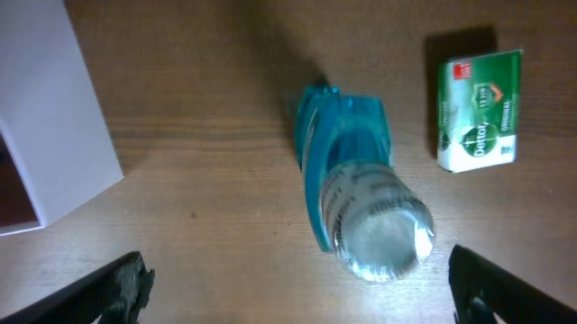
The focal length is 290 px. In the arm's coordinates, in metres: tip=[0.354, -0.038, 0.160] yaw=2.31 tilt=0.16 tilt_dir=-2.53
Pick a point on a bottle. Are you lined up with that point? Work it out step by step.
Bottle: pixel (371, 220)
Spot straight below the gripper: (282, 150)
Error right in the image ≈ 0.025 m
Error up in the image ≈ 0.020 m (as if seen from straight overhead; perspective puts the point's pixel below the landing spot)
Image right, in the arm's axes = (cos(yaw), sin(yaw)) = (cos(2.31), sin(2.31)) = (-0.674, 0.739)
Image up, in the arm's axes = (-sin(yaw), cos(yaw)) = (-0.739, -0.674)
Move = error right × image right + error up × image up = 0.025 × (-0.674, 0.739) + 0.020 × (-0.739, -0.674) = (-0.032, 0.005) m
New position = tip + move = (0.354, -0.038) + (-0.032, 0.005) = (0.322, -0.033) m
Distance to move = √((-0.032)² + 0.005²) = 0.032 m
Lined up (within 0.02 m)? 0.032 ≥ 0.02, so no
